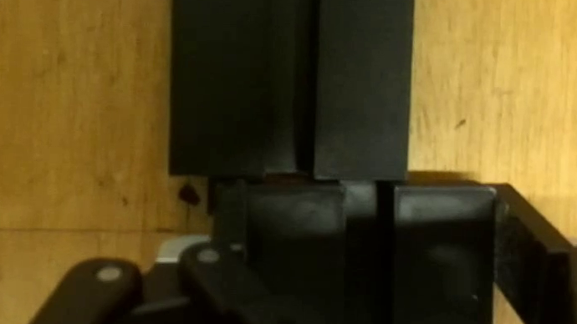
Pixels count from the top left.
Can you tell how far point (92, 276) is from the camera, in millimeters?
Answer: 110 millimeters
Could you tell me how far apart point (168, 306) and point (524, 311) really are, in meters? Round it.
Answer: 0.08 meters
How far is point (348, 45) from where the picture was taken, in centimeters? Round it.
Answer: 16 centimeters
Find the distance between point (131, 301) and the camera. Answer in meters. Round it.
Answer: 0.11 meters
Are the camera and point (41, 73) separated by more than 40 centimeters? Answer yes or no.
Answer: No
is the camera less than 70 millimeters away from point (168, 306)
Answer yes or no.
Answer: No
